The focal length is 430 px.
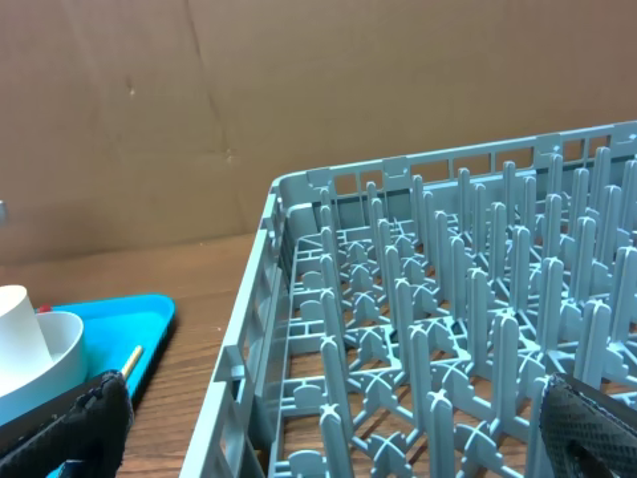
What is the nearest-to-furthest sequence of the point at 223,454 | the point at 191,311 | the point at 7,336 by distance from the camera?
1. the point at 223,454
2. the point at 7,336
3. the point at 191,311

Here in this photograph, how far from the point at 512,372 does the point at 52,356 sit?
38.8 cm

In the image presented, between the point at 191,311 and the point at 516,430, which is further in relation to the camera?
the point at 191,311

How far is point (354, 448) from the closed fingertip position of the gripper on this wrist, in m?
0.211

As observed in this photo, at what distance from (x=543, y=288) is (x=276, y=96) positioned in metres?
0.407

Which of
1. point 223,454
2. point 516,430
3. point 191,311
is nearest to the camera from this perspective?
point 223,454

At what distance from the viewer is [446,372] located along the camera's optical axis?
1.044ft

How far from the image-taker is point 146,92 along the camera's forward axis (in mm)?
567

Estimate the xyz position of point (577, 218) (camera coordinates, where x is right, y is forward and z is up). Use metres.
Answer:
(0.278, 0.448, 0.022)

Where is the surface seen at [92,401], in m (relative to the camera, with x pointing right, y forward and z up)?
(-0.043, 0.083, -0.031)

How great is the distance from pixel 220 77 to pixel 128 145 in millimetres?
165

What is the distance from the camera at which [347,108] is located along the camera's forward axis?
0.571m

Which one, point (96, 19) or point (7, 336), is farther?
point (96, 19)

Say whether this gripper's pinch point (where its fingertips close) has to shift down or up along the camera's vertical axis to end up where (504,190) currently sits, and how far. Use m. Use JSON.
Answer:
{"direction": "up", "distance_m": 0.091}

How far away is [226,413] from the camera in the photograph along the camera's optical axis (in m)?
0.218

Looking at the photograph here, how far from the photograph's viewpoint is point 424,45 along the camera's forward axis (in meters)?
0.533

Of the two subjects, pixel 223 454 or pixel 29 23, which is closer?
pixel 223 454

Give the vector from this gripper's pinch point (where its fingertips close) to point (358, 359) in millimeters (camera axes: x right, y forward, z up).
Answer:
(30, 251, -62)

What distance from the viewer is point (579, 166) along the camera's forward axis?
514 millimetres

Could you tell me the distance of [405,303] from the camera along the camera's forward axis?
11.72 inches

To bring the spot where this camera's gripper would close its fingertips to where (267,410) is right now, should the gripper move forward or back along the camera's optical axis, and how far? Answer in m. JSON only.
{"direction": "forward", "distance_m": 0.186}

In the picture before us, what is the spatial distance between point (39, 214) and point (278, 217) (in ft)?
1.395

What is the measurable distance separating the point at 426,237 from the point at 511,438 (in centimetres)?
24.6

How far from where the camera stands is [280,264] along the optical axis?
0.425m

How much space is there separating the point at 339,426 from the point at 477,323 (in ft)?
0.515

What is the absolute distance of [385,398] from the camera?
0.990 ft

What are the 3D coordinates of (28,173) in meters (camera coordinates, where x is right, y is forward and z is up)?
(-0.418, 0.630, 0.095)
